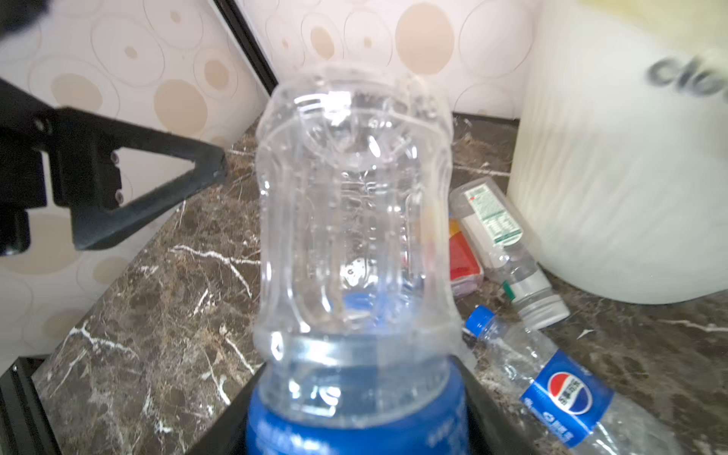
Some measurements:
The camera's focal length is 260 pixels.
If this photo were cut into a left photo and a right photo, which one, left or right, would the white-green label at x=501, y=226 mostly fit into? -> right
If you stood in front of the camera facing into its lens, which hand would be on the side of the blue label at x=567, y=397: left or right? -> left
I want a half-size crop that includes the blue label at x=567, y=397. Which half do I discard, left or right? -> left
